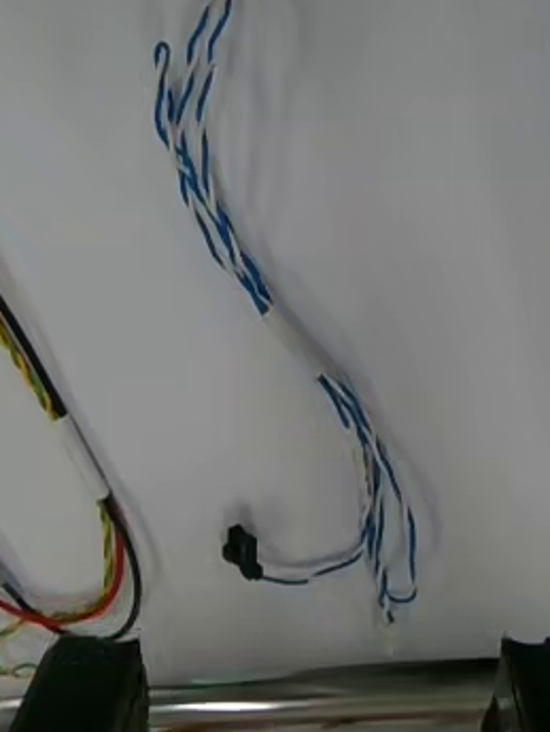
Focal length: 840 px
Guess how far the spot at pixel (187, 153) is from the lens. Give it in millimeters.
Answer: 181 mm
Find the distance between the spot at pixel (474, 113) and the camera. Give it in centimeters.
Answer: 16.4 cm
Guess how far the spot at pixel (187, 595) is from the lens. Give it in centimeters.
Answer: 23.7 cm
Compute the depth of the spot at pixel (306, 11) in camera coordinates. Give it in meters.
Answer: 0.162 m
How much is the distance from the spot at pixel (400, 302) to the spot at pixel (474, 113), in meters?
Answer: 0.045 m
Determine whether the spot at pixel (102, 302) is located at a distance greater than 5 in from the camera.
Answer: yes
